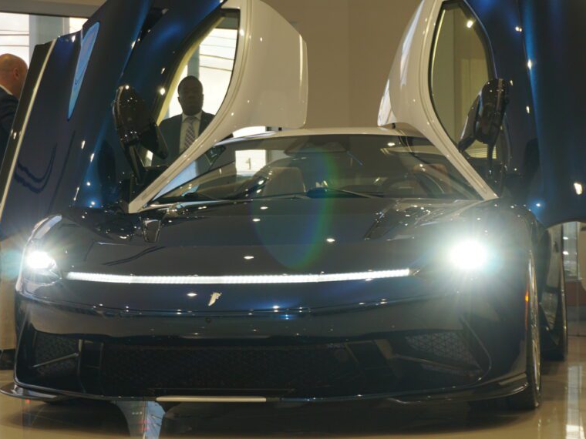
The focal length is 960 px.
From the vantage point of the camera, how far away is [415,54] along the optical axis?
4.36 metres

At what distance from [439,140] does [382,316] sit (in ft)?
4.92

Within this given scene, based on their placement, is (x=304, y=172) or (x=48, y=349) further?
(x=304, y=172)

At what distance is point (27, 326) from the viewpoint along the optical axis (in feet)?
10.1

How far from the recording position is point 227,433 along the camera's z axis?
299 centimetres

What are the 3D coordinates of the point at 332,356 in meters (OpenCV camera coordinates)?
(0.11, 0.39, 2.76)

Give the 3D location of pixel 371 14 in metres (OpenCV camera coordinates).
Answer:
(0.77, -2.01, 9.42)

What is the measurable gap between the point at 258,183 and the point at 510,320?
54.3 inches

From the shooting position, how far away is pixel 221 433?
2.99 metres

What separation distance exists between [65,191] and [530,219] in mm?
1793

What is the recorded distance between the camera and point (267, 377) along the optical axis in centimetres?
281

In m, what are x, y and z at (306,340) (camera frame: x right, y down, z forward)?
(0.04, 0.34, 2.72)

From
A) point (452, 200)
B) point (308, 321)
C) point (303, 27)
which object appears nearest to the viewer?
point (308, 321)

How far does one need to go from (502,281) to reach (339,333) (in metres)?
0.55

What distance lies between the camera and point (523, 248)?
3083 millimetres

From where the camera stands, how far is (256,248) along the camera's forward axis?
116 inches

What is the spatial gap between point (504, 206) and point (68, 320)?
1.50 meters

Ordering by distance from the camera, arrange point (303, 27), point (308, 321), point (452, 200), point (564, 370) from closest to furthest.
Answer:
point (308, 321)
point (452, 200)
point (564, 370)
point (303, 27)

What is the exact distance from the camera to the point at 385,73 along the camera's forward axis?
30.5 feet

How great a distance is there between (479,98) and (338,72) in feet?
18.8

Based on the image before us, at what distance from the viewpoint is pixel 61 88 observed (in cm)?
411

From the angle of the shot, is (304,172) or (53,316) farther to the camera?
(304,172)

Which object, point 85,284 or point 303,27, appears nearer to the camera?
point 85,284
